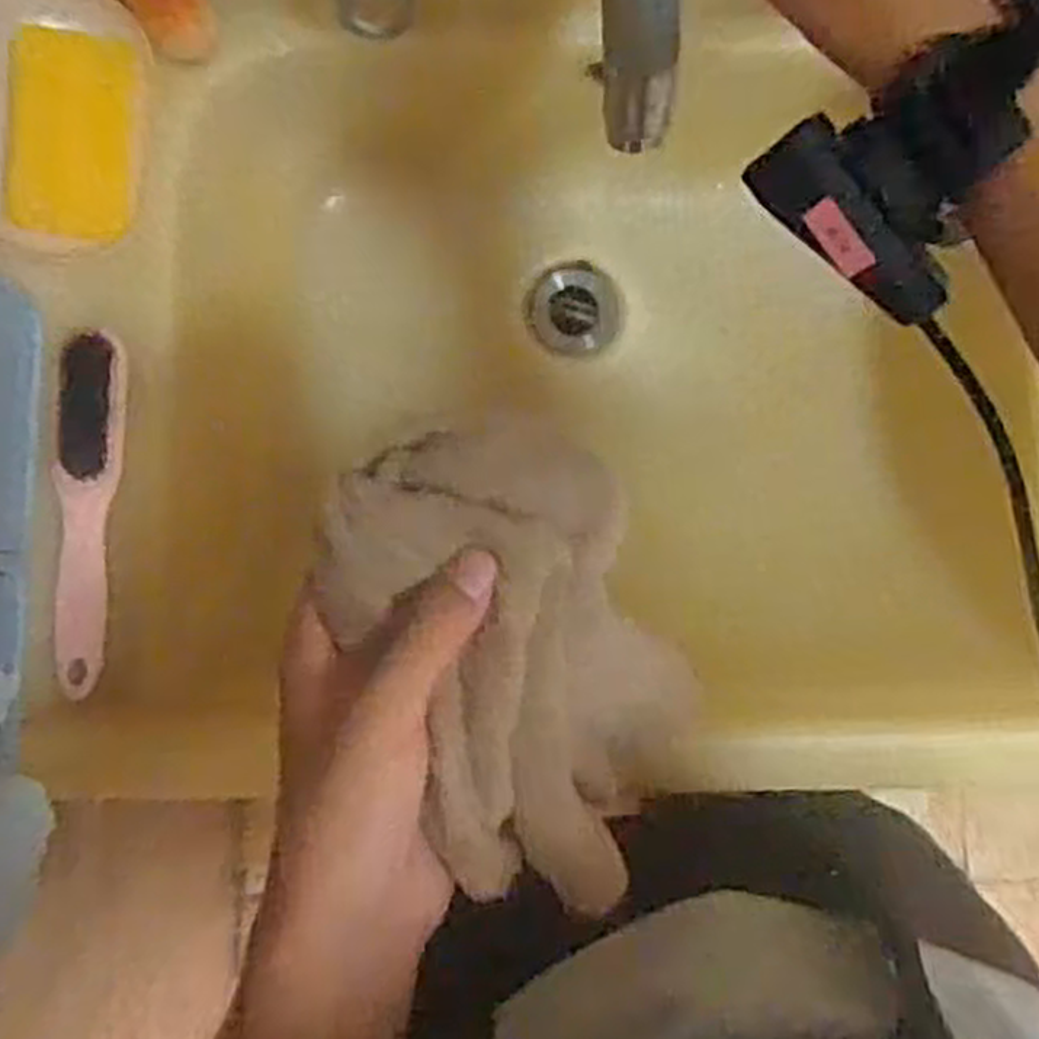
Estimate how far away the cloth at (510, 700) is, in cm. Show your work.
Endpoints: (422, 433), (611, 907)
Physical size ≈ 17.1 cm
Apparent size = √((611 − 422)² + (907 − 433)²) = 510 px
Focal length ≈ 1160 px
Depth = focal length × physical size / apparent size = 1160 × 17.1 / 510 = 38.9 cm
